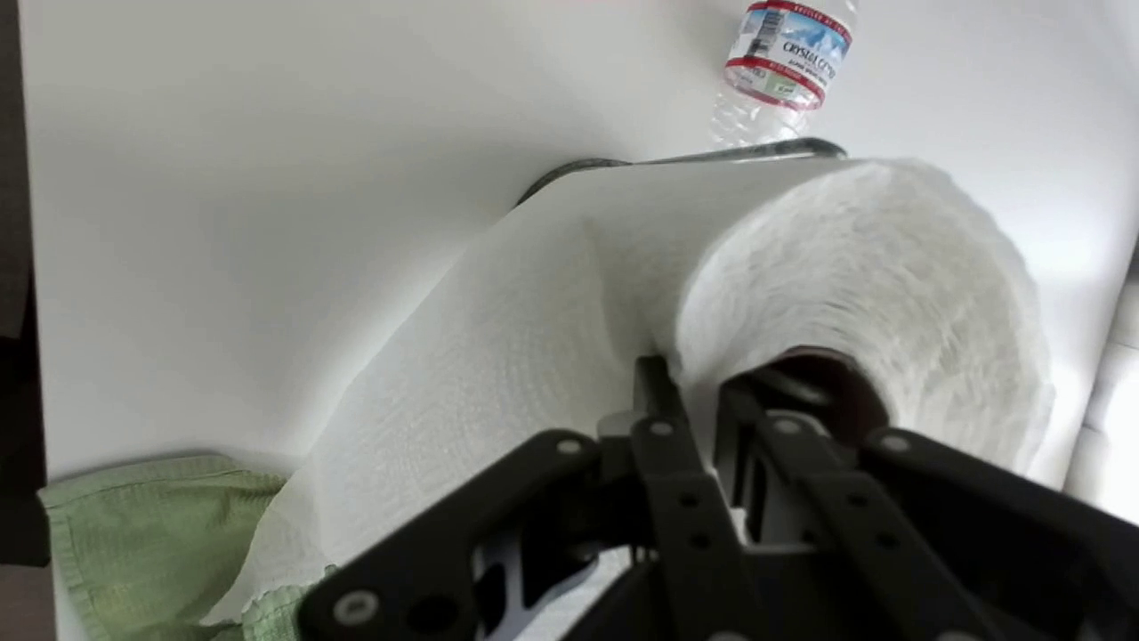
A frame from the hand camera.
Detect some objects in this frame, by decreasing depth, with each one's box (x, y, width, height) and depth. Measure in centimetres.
1. green cloth: [39, 456, 265, 185]; 41.3 cm
2. clear plastic water bottle: [711, 0, 147, 149]; 39.2 cm

